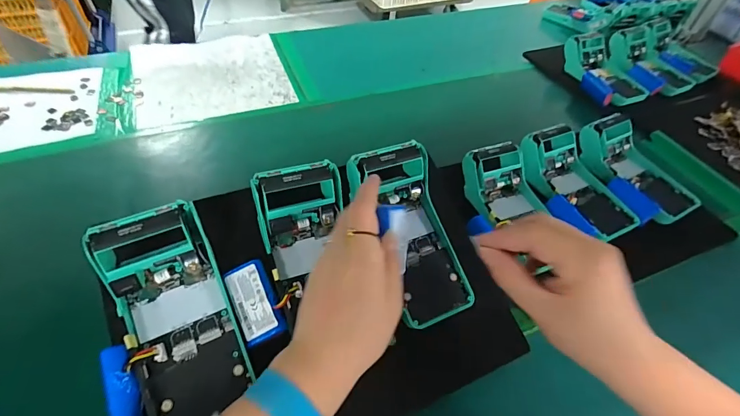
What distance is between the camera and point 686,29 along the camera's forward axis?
913 mm

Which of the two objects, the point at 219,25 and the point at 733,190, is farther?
the point at 219,25

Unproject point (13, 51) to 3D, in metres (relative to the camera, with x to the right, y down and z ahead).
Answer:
(-1.241, -0.546, 1.302)

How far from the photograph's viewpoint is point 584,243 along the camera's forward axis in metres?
0.233

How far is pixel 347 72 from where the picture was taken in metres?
0.776

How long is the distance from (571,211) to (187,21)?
1.642 m

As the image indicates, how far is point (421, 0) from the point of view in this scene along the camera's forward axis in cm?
237.1

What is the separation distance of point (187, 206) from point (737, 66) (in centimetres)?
106.6

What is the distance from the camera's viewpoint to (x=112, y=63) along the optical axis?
2.325ft

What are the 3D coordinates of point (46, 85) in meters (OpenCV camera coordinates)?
(-0.559, -0.212, 0.646)

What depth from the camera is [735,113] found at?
2.220 feet

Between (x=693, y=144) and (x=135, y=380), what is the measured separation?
2.780 feet

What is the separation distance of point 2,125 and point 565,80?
997 mm

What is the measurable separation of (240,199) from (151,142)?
1.040 feet

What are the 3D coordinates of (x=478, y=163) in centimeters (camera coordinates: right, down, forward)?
(13.8, -5.6, 47.6)

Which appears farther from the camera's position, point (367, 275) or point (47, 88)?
point (47, 88)

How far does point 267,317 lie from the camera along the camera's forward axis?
306 mm

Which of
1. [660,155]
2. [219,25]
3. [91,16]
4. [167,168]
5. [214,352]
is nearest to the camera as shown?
[214,352]

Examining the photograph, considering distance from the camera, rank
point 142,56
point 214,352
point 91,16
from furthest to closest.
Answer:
1. point 91,16
2. point 142,56
3. point 214,352

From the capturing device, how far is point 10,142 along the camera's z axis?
560 millimetres

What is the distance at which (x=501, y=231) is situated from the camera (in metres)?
0.265

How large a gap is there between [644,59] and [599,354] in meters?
0.812
